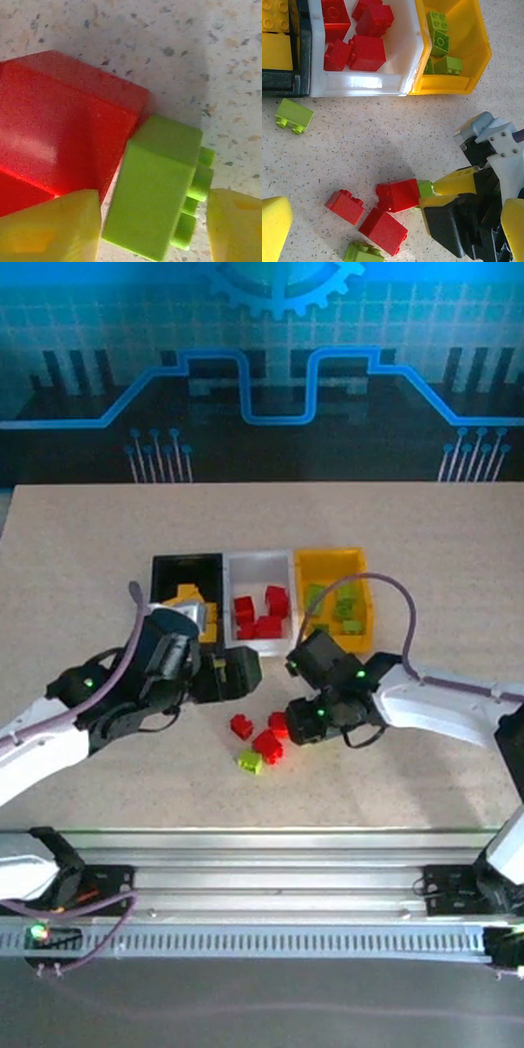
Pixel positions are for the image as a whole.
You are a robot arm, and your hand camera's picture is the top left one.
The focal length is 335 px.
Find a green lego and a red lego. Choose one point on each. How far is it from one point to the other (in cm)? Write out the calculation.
Green lego: at (160, 189), depth ≈ 8.9 cm
Red lego: at (57, 125), depth ≈ 9.2 cm
Difference across the image ≈ 3.3 cm
Depth difference = 9.2 - 8.9 = 0.3 cm
Straight-line distance = √(difference across the image² + depth difference²) = √(3.3² + 0.3²) = 3.3 cm
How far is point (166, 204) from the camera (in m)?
0.09
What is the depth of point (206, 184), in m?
0.09
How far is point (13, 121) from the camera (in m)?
0.09
